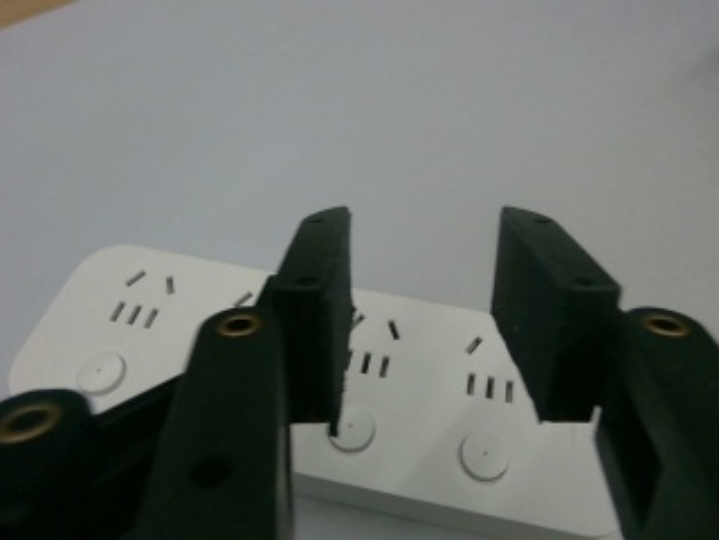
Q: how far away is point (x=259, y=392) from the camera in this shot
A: Roughly 6.6 centimetres
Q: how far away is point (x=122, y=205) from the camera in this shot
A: Roughly 25.1 centimetres
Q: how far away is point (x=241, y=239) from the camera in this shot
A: Roughly 23.8 centimetres
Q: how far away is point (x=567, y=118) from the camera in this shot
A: Roughly 28.4 centimetres
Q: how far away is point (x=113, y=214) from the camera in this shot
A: Roughly 24.8 centimetres
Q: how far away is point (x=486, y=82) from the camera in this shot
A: Roughly 30.5 centimetres
